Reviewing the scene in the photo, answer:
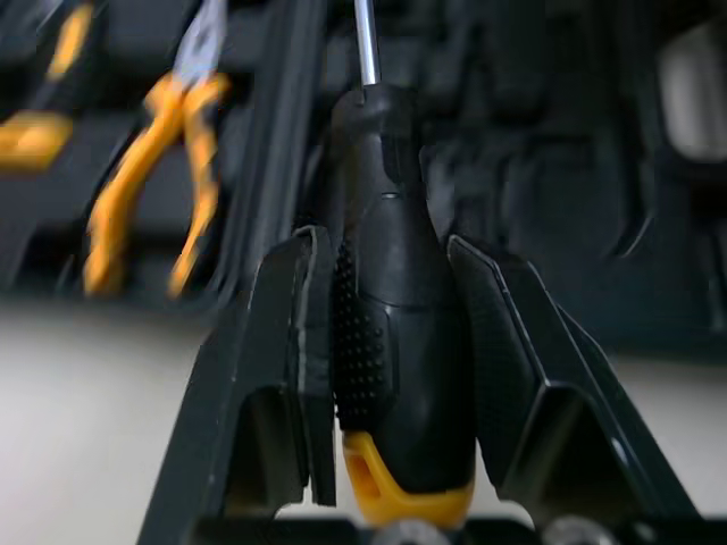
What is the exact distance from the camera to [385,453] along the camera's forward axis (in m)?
0.068

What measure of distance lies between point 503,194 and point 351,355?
0.130m

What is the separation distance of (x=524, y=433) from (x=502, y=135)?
0.157 metres

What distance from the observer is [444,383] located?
68 mm

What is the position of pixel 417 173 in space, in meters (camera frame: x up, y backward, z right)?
(0.020, -0.092, 0.011)

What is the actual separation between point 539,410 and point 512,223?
129mm

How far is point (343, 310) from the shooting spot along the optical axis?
2.95 inches

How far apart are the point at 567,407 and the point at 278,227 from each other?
0.120 metres

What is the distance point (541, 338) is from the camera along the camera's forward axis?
60mm

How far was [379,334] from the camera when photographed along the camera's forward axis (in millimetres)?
70

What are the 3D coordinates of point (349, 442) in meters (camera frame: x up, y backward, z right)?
(-0.028, -0.072, -0.002)

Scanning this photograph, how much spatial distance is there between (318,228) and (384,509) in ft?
0.166

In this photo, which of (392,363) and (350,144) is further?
(350,144)

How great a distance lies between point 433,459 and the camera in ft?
0.215

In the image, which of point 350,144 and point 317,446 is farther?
point 350,144

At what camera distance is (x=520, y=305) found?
0.064 meters

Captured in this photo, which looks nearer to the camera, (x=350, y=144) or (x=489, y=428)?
(x=489, y=428)

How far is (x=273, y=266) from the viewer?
0.074 m

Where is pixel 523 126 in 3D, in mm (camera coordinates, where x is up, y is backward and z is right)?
(62, -189, 68)

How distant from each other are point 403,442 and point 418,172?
53 mm

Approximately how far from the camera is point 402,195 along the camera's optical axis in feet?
0.280
